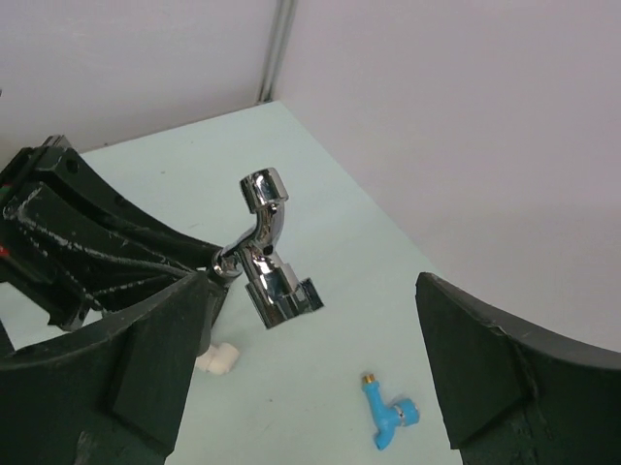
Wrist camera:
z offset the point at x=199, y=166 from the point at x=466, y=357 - 68.6 cm
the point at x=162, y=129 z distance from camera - 86.6 cm
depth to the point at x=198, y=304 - 13.6 cm
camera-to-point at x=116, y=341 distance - 8.2 cm
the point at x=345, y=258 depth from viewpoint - 76.3 cm
